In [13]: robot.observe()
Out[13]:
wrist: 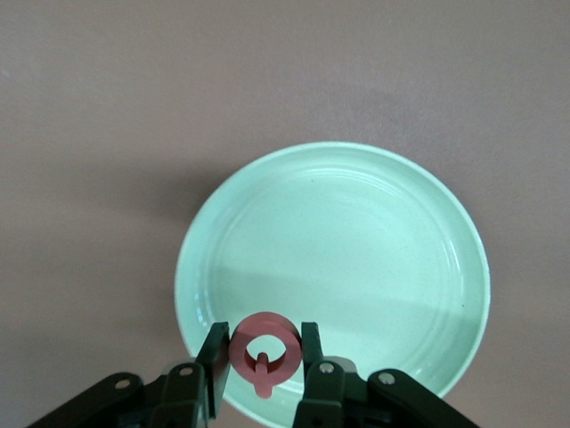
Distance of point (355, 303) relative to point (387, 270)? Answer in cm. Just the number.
3.1
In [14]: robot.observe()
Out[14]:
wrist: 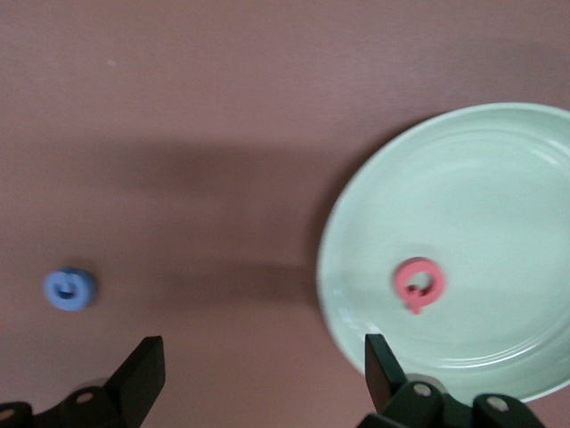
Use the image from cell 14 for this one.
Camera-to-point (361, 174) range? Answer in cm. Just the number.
19.6
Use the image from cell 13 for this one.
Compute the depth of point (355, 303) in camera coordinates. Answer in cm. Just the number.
23.7
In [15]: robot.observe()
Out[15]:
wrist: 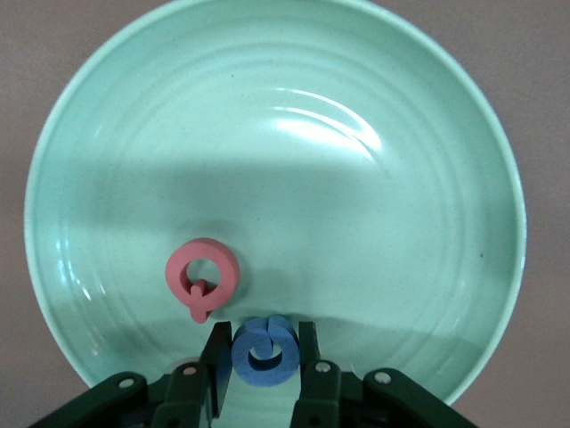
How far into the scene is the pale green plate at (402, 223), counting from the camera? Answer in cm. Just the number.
15.2
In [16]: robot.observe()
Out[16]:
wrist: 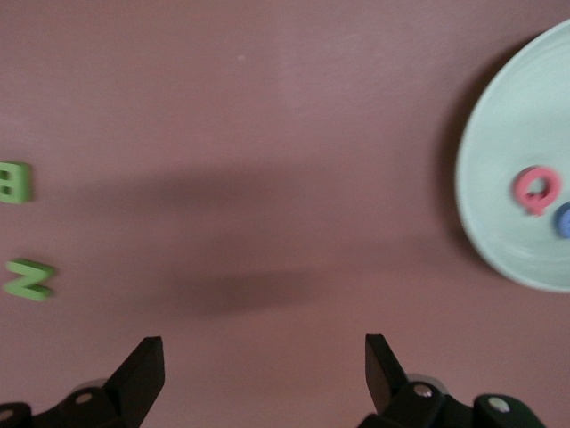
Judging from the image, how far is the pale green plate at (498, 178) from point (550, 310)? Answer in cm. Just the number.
13.3
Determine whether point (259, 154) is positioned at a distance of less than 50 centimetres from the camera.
yep
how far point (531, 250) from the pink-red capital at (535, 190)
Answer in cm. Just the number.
4.9
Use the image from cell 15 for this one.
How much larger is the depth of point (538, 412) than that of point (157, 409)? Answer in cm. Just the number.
7.8
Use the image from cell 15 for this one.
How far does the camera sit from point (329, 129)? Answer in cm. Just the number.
14.7
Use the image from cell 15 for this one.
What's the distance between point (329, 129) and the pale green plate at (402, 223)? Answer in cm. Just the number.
5.2
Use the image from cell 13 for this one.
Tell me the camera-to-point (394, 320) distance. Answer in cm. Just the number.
23.7
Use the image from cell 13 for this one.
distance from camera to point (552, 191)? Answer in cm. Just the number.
22.2
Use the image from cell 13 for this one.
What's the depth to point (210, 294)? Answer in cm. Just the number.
23.6
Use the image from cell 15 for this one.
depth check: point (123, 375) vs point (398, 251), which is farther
point (398, 251)
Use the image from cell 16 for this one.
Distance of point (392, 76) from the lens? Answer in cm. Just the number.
24.9
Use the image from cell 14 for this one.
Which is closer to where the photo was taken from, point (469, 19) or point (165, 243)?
point (469, 19)
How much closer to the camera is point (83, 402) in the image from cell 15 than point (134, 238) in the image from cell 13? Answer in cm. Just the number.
14.1
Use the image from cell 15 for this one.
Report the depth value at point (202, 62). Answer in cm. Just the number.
14.0
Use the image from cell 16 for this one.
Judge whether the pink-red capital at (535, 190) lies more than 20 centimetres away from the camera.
yep
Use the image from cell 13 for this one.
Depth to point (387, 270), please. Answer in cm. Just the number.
23.3
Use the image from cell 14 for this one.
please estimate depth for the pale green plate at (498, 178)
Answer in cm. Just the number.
21.4
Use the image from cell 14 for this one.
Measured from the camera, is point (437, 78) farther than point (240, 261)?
nope
